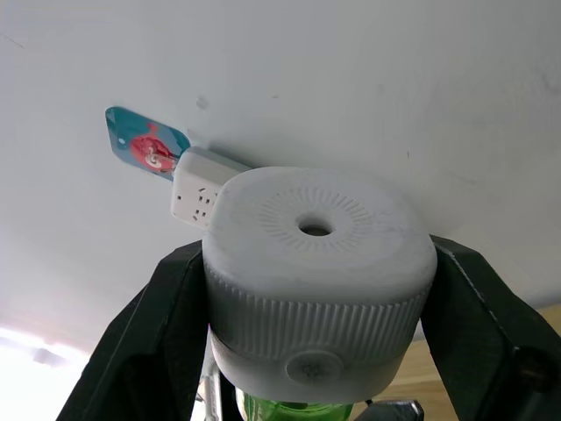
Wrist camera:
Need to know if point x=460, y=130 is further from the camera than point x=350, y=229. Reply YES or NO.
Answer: YES
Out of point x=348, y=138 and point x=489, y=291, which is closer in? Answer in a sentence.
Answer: Comparing how far point x=348, y=138 and point x=489, y=291 are from the camera, the nearer is point x=489, y=291.
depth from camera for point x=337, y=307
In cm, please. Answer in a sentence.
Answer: Along the camera's viewing axis, point x=337, y=307 is 6.9cm out.
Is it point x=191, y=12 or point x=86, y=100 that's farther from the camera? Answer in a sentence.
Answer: Between point x=191, y=12 and point x=86, y=100, the object deeper in the scene is point x=86, y=100.
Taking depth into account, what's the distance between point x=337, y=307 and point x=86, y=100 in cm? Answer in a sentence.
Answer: The real-world distance between point x=337, y=307 and point x=86, y=100 is approximately 29.3cm.
